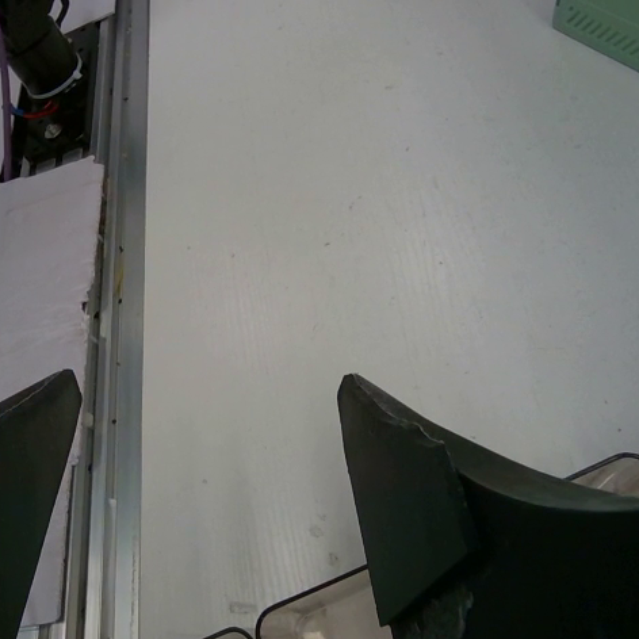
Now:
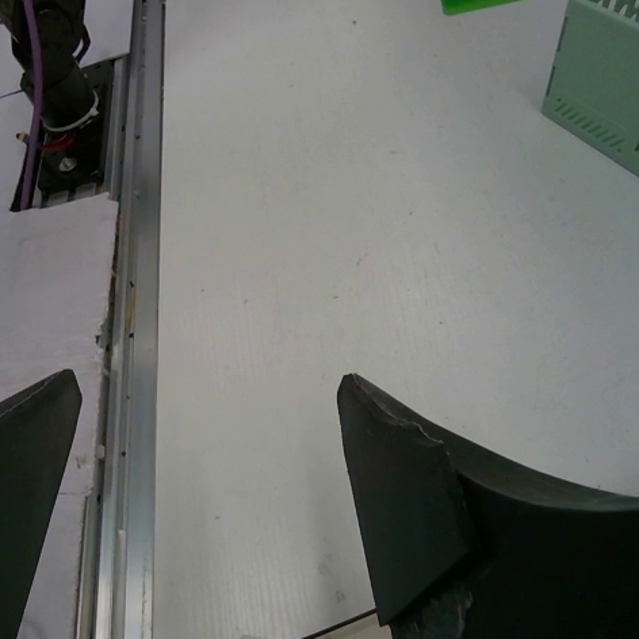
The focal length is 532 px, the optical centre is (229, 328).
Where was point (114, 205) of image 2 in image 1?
[100, 168]
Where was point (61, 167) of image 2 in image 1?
[46, 134]
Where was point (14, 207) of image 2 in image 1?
[0, 179]
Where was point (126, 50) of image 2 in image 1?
[111, 11]
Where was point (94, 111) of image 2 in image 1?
[77, 74]
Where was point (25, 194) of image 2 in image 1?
[7, 164]
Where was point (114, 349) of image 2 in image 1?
[102, 316]
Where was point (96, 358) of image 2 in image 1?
[83, 324]
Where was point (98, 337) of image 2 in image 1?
[84, 304]
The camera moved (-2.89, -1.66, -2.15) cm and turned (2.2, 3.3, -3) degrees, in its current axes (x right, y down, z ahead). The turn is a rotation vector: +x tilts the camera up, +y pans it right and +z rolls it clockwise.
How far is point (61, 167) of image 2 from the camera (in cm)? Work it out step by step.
Match in image 1: (46, 134)
Lens distortion: small
Corrected for the turn = (46, 134) rotated by (-2.2, -3.3, 3) degrees = (24, 143)
Disparity in x = 24 − 61 = -37 px
Pixels from centre = 24 − 229 = -205 px
Depth = (focal length × move right − pixels from centre × move ahead) ÷ disparity = (532 × (-2.89) − (-205) × (-2.15)) ÷ (-37) = (-1537.48 − 440.75) ÷ (-37) = -1978.23 ÷ (-37) = 53.5 cm
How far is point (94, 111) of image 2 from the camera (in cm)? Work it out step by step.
Match in image 1: (77, 74)
Lens distortion: small
Corrected for the turn = (77, 74) rotated by (-2.2, -3.3, 3) degrees = (59, 86)
Disparity in x = 59 − 94 = -35 px
Pixels from centre = 59 − 229 = -170 px
Depth = (focal length × move right − pixels from centre × move ahead) ÷ disparity = (532 × (-2.89) − (-170) × (-2.15)) ÷ (-35) = (-1537.48 − 365.5) ÷ (-35) = -1902.98 ÷ (-35) = 54.4 cm
